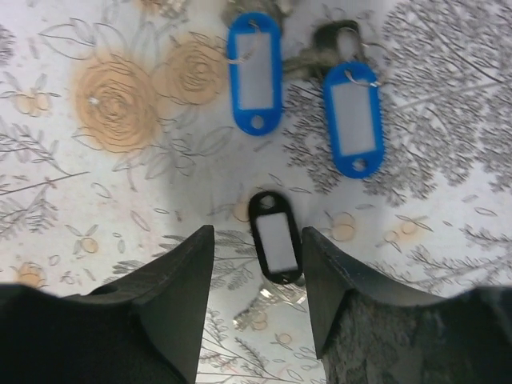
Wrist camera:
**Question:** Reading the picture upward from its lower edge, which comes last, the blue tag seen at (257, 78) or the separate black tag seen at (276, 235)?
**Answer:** The blue tag.

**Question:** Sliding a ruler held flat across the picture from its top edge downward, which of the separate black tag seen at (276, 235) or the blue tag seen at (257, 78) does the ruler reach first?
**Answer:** The blue tag.

